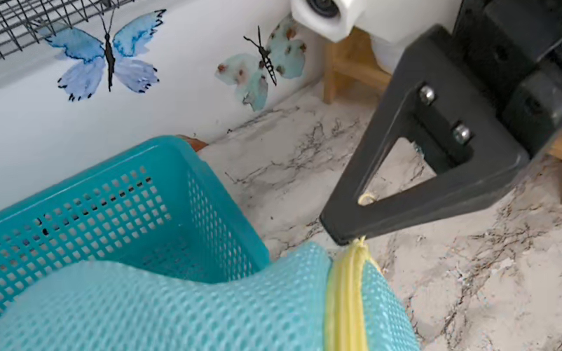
What's the 3D distance point column 457, row 258 to point column 197, row 193?
Around 0.307m.
What's the 3D distance point column 535, row 252 to point column 454, row 317?
Around 0.133m.
What's the 3D distance point column 537, row 78 to point column 19, row 75?
Around 0.529m.
How far does point column 537, row 78 lie from the point of view of this shot?
Around 0.152m.
